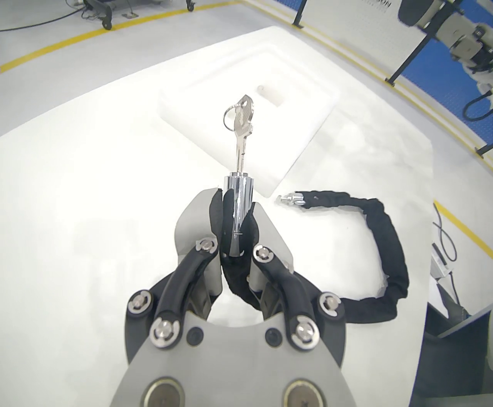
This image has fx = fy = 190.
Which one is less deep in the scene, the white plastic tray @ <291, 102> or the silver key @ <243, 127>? the silver key
